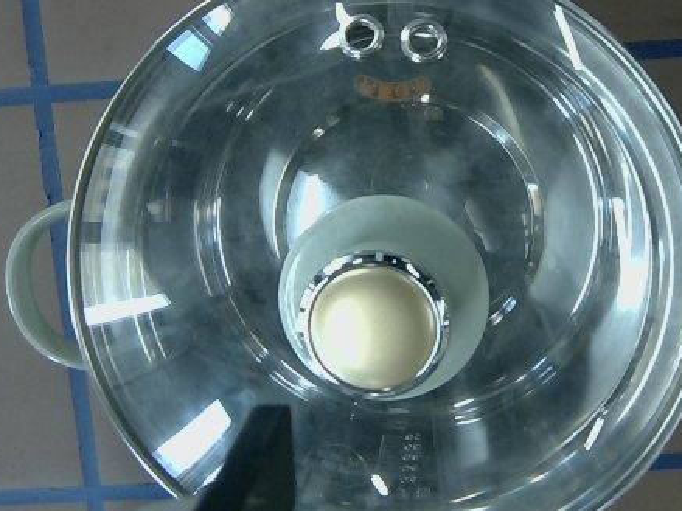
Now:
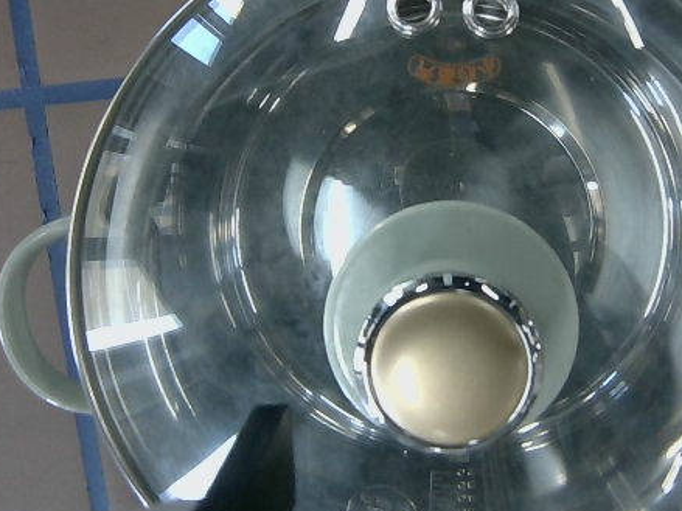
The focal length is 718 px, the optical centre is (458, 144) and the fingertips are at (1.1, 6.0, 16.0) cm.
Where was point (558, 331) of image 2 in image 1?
[470, 306]
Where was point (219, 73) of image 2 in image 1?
[200, 84]
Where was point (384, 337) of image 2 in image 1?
[322, 301]
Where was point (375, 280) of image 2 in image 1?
[319, 255]
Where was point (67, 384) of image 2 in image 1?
[64, 342]
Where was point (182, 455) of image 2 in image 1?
[171, 419]
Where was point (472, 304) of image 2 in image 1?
[396, 278]
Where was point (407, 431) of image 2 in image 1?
[338, 376]
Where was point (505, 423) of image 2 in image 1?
[418, 373]
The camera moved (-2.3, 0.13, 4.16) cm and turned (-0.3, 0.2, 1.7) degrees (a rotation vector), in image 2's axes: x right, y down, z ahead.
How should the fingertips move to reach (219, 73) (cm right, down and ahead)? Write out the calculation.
In image 1: (200, 84)
Lens distortion: small
Without the rotation = (200, 84) rotated by (0.3, -0.2, -1.7) degrees = (195, 88)
Disparity in x = 195 - 219 = -24 px
Pixels from centre = 195 - 458 = -263 px
Depth = (focal length * move right - pixels from centre * move ahead) / disparity = (718 * (-2.3) - (-263) * 4.16) / (-24) = (-1651.4 - (-1094.08)) / (-24) = -557.32 / (-24) = 23.2 cm
Right of the camera = (x - centre x) * depth / focal length = (219 - 458) * 23.2 / 718 = -7.7 cm
Down from the camera = (y - centre y) * depth / focal length = (73 - 144) * 23.2 / 718 = -2.3 cm
From the fingertips = (right, down, depth) - fingertips = (-7.7, -2.3, 23.2) - (1.1, 6.0, 16.0) = (-8.8, -8.3, 7.2) cm
Would the fingertips close on that exact spot? no
